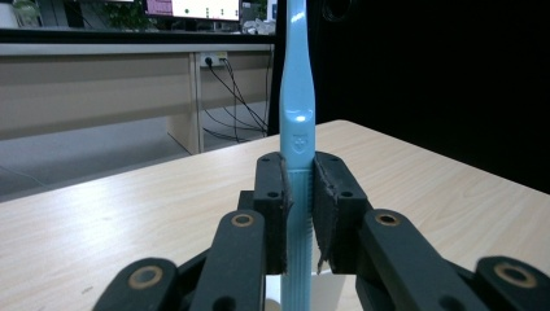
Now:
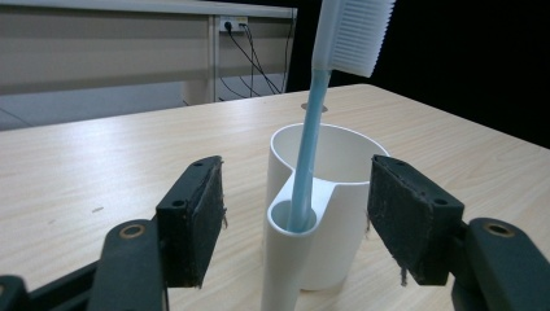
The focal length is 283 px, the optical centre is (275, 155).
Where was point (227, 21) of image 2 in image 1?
[207, 57]
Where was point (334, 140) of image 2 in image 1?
hidden
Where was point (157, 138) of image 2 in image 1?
[143, 200]
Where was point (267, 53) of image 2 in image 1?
[248, 84]
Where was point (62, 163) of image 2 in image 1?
[50, 239]
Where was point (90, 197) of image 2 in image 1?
[79, 276]
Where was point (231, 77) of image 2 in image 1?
[215, 108]
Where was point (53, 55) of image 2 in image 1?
[34, 100]
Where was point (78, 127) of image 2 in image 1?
[64, 195]
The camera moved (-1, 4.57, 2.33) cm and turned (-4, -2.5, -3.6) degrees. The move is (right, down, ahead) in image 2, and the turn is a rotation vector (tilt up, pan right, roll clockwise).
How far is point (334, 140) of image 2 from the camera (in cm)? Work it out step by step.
Match in image 1: hidden, so can't triangulate
Estimated depth ≈ 21.0 cm
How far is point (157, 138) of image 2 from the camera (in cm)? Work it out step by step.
Match in image 1: (143, 200)
Lens distortion: small
Without the rotation = (143, 200) rotated by (4, 2.5, 3.6) degrees = (157, 172)
Disparity in y = 172 − 138 = 34 px
Pixels from centre = 172 − 155 = 17 px
Depth = (focal length × move down − pixels from centre × move ahead) / disparity = (283 × 4.57 − 17 × 2.33) / 34 = (1293.31 − 39.61) / 34 = 1253.7 / 34 = 36.9 cm
